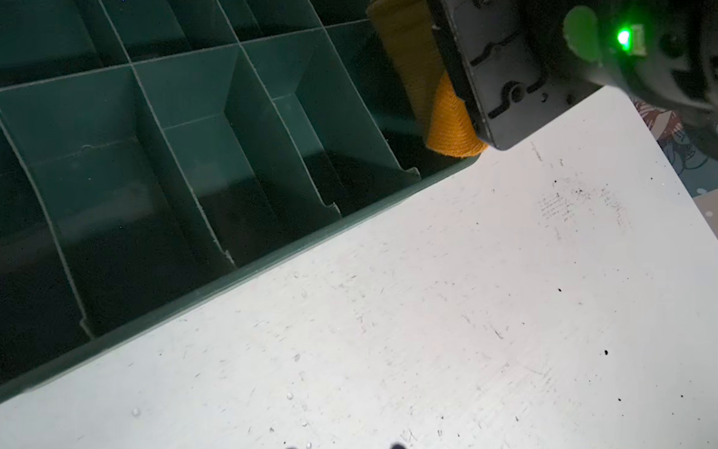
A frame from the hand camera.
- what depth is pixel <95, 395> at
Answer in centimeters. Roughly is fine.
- About 20 cm from the camera.
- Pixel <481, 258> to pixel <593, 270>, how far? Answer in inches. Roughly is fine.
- It's about 5 in.
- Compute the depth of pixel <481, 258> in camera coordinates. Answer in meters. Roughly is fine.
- Somewhere near 0.35 m.
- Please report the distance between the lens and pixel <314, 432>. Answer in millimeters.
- Close to 245 mm.
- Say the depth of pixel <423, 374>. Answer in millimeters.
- About 289 mm from the camera.
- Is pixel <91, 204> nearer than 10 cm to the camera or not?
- no
